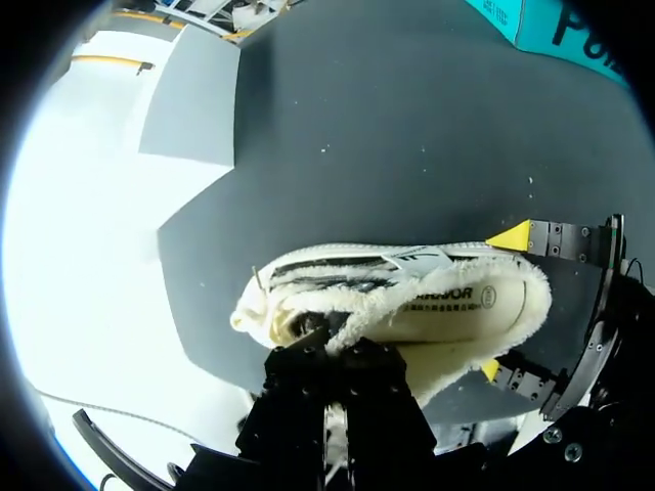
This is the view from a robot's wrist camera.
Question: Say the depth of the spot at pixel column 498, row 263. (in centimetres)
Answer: 10.3 cm

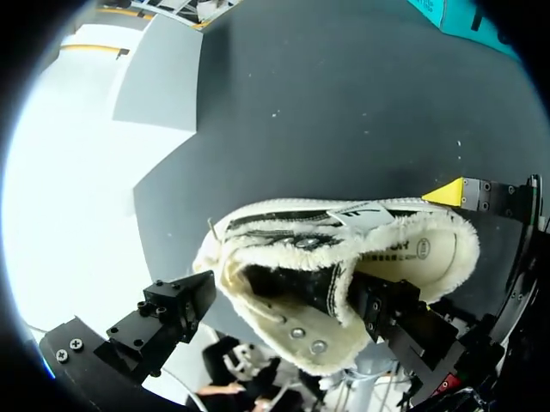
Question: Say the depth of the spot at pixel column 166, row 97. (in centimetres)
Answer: 18.4 cm

